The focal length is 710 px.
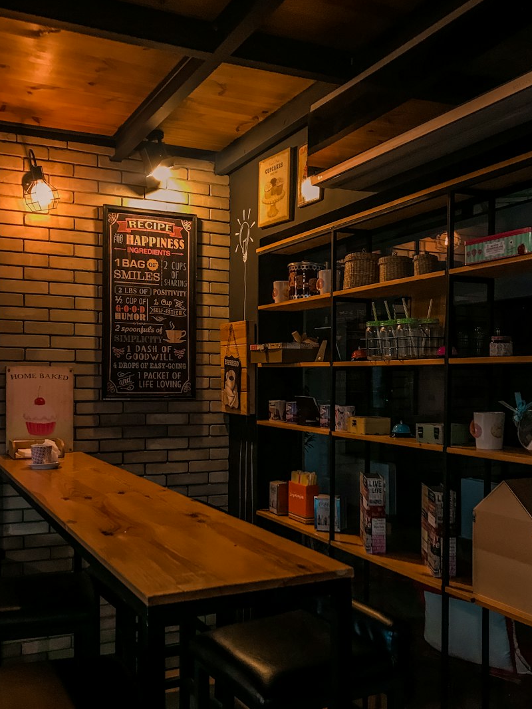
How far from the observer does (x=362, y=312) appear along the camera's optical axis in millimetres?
3566

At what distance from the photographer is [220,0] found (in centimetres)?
251

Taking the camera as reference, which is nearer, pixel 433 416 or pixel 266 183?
pixel 433 416

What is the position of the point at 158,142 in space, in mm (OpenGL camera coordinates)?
(-599, 1177, -4018)

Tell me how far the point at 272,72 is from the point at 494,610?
2231 millimetres

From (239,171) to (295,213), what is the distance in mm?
866

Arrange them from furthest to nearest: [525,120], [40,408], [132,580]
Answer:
[40,408] → [525,120] → [132,580]

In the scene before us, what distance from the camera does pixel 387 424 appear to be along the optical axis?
3096 mm

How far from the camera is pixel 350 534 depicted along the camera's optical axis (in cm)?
330

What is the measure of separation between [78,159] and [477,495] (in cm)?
286

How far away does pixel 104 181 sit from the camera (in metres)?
4.20

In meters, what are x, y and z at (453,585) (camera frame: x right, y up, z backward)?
(0.67, -0.82, -2.52)

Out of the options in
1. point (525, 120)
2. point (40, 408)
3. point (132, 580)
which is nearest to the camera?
point (132, 580)

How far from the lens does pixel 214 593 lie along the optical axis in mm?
1443

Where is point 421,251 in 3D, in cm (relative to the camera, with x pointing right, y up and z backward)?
(69, 45, -319)

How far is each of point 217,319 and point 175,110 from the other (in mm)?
1288

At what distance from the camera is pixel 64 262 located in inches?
161

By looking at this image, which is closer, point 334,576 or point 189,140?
point 334,576

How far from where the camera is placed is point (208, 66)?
2812mm

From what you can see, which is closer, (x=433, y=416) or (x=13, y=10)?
(x=13, y=10)

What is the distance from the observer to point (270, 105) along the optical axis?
366 cm

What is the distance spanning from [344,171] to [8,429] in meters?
2.33

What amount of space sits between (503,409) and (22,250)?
2694mm
